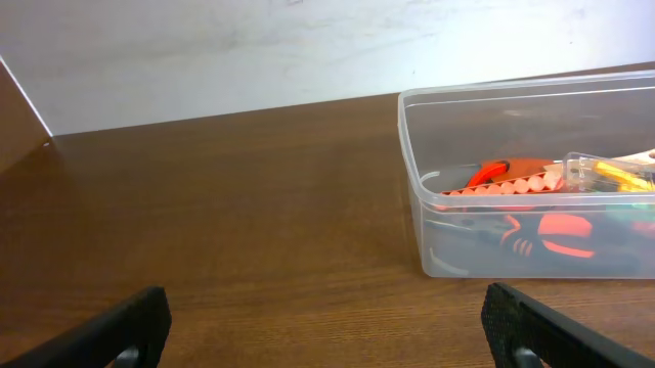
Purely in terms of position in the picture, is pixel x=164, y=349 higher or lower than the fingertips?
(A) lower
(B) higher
A
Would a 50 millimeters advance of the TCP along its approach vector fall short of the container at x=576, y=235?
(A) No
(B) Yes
B
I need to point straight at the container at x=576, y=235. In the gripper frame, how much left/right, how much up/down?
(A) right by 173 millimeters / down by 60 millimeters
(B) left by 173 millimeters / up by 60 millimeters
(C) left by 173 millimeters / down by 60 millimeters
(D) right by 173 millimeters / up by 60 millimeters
A
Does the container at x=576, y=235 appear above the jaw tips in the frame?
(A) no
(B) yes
B
